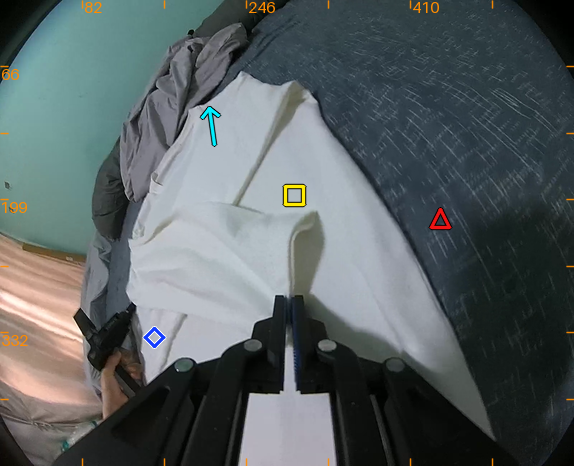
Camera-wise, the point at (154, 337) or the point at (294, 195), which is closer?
the point at (294, 195)
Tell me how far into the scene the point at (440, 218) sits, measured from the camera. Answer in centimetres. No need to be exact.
8 cm
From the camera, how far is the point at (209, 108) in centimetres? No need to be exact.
33 cm
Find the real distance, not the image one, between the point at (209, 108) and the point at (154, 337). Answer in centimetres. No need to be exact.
40 cm
